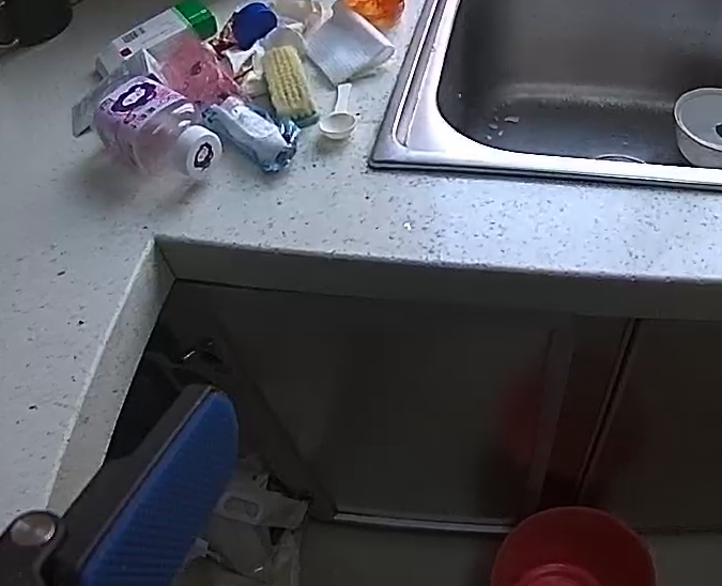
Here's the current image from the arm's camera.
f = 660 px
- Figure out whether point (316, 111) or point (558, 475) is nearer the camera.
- point (316, 111)
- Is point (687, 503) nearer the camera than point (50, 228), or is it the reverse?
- point (50, 228)
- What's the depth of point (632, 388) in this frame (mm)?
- 535 millimeters
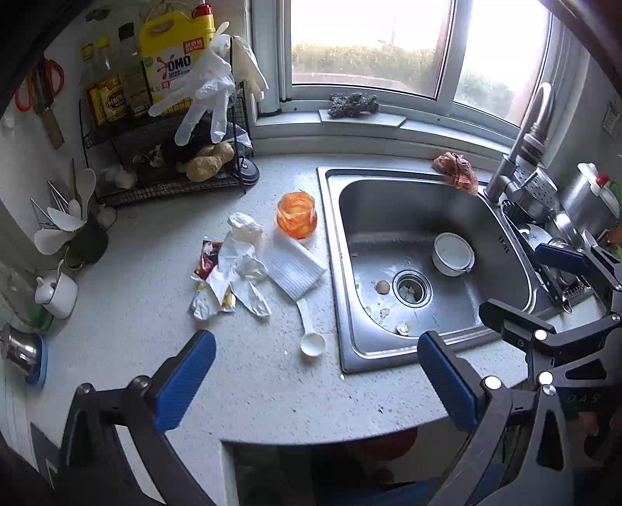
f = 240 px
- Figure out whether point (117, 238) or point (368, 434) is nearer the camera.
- point (368, 434)
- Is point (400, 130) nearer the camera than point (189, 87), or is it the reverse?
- point (189, 87)
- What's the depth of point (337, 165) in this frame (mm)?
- 489 millimeters
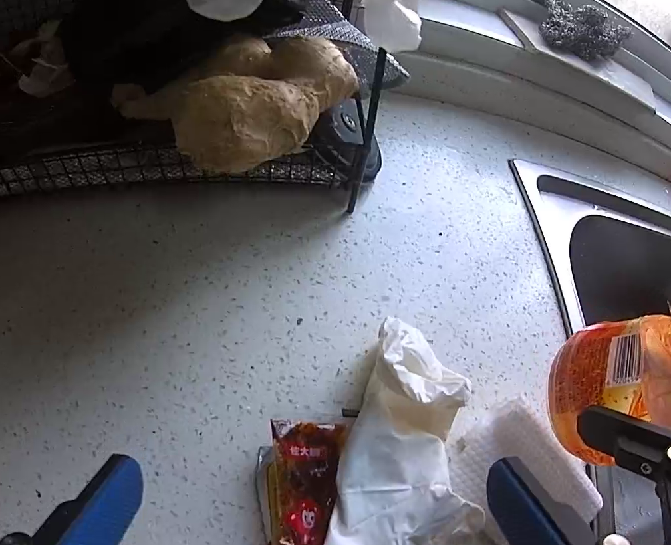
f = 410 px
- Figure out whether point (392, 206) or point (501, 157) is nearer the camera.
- point (392, 206)
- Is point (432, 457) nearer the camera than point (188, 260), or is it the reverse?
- point (432, 457)
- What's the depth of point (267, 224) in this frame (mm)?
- 233 millimeters
